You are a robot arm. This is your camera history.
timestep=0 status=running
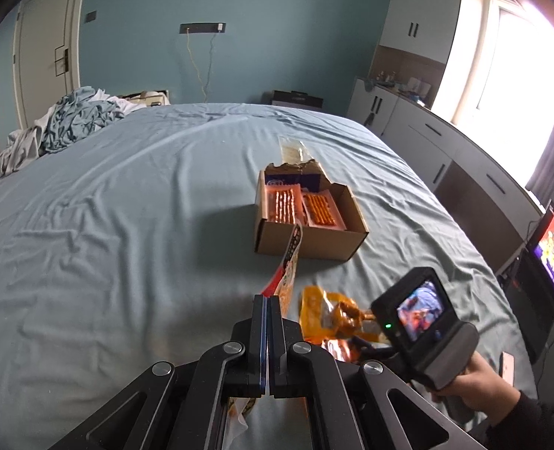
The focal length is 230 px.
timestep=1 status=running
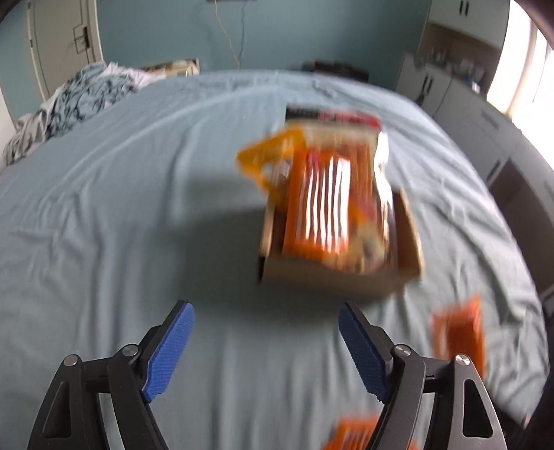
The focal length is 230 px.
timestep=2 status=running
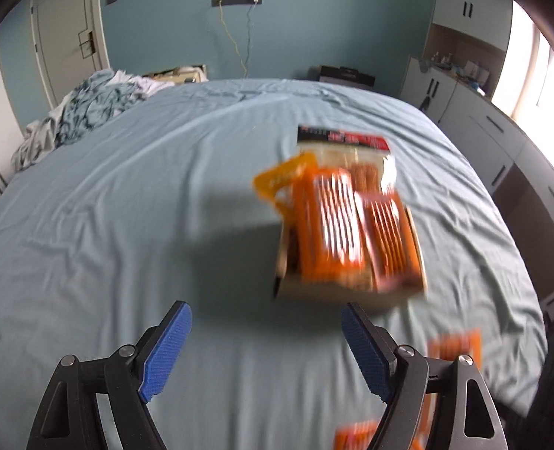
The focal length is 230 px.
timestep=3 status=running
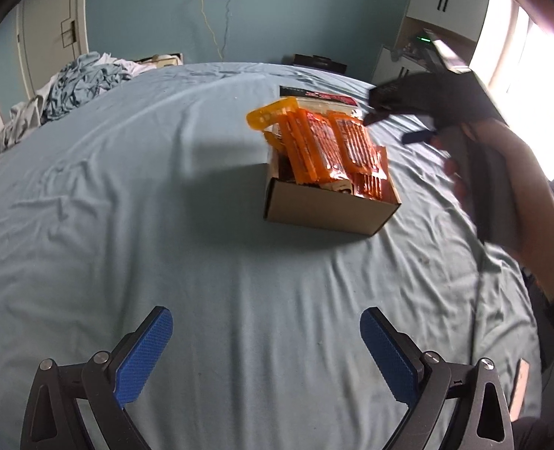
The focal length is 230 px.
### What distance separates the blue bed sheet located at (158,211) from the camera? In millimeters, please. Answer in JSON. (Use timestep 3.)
{"value_mm": 286}

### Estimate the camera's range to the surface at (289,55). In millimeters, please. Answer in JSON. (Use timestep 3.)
{"value_mm": 1370}

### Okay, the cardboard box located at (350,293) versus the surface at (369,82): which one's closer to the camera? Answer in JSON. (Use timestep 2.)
{"value": "cardboard box located at (350,293)"}

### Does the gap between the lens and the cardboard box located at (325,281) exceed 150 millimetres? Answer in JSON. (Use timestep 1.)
{"value": true}

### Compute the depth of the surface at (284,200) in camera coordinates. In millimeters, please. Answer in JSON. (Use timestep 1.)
{"value_mm": 227}

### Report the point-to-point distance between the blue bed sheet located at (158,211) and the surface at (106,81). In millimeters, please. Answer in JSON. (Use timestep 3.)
{"value_mm": 734}

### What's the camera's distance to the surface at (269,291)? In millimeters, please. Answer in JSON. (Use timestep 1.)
{"value_mm": 254}

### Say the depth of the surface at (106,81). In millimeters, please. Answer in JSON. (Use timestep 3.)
{"value_mm": 536}

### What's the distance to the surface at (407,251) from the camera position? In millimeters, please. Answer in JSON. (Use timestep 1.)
{"value_mm": 230}

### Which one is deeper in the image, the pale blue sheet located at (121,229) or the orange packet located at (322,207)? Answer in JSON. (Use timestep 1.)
{"value": "pale blue sheet"}

